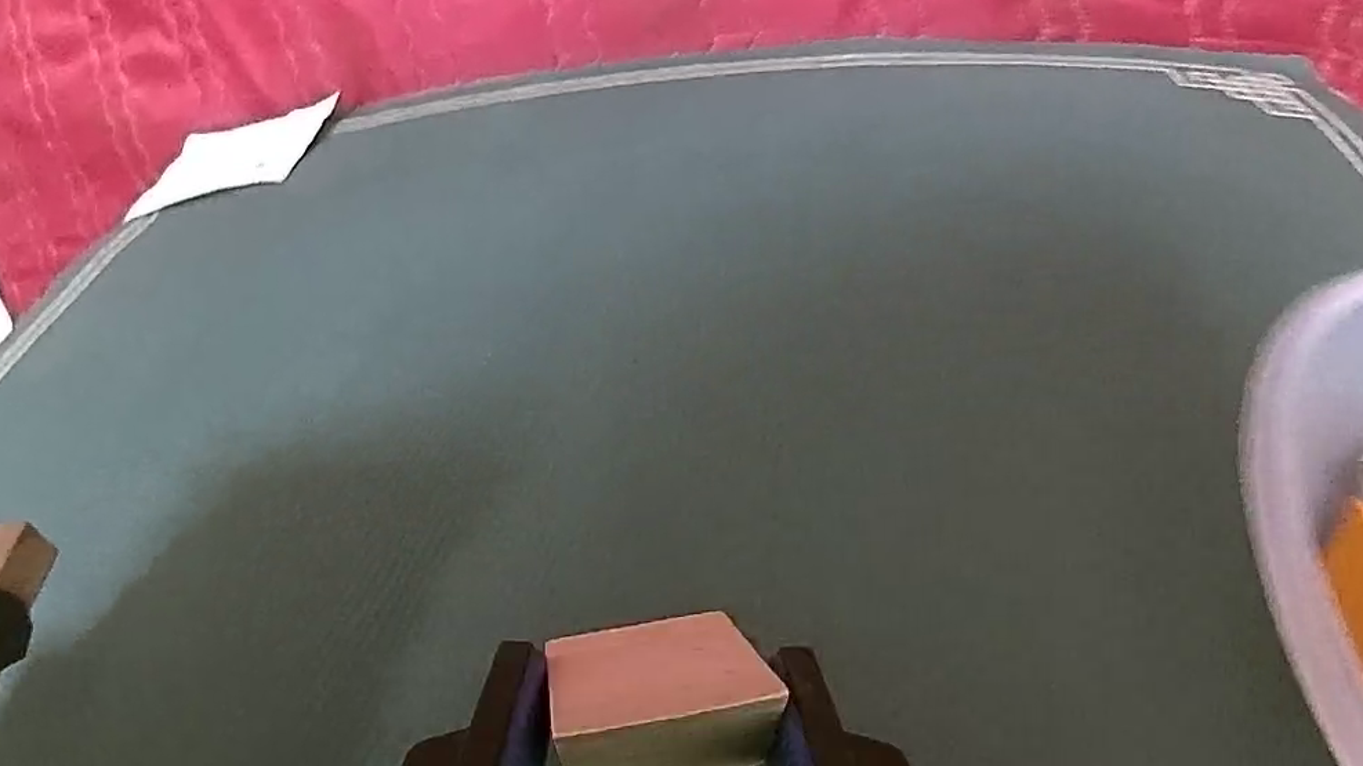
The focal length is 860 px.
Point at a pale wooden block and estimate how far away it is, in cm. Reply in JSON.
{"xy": [662, 712], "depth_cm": 10.4}
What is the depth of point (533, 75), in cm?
50.3
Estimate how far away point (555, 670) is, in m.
0.116
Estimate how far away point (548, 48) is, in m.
0.498
